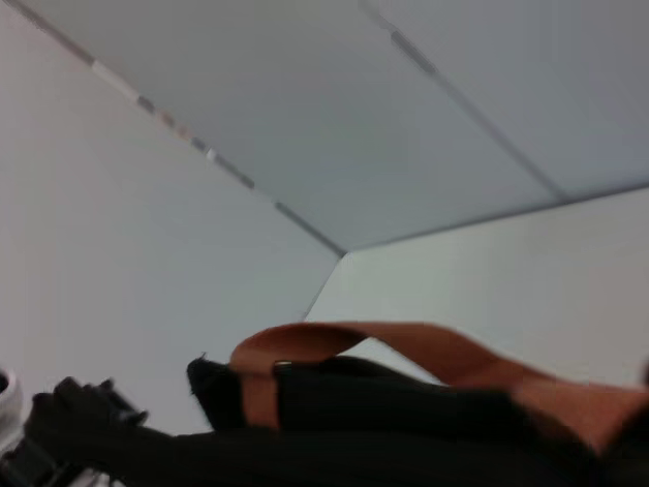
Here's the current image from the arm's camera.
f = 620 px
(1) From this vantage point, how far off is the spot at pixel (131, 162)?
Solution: around 31.4 in
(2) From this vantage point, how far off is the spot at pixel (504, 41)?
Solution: around 17.2 in
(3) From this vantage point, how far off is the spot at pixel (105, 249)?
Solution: around 30.5 in
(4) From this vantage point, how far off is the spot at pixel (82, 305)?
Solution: around 29.9 in
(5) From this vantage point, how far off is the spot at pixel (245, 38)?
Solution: around 23.0 in
